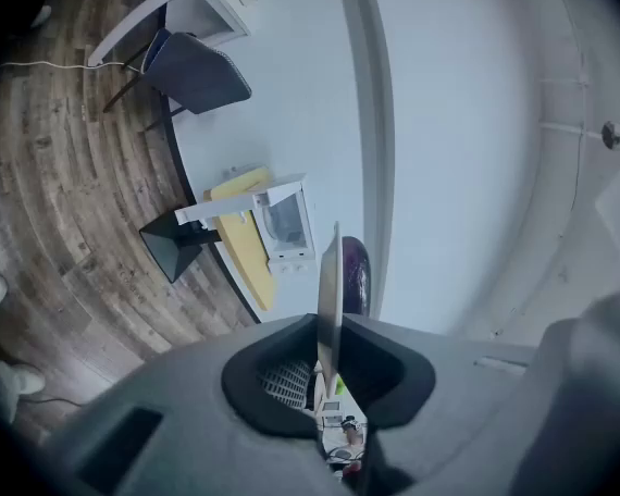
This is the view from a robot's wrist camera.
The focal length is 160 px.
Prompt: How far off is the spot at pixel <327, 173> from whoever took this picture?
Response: 987 mm

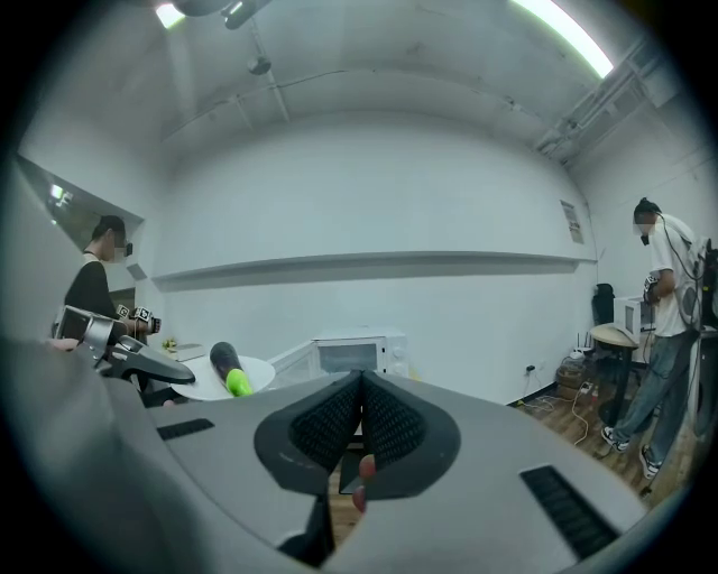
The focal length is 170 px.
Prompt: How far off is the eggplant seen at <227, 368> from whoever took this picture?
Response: 162 mm

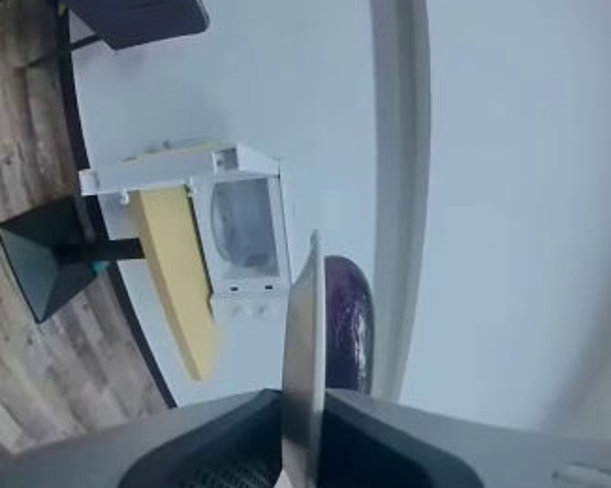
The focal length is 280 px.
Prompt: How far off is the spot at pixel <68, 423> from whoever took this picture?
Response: 868 mm

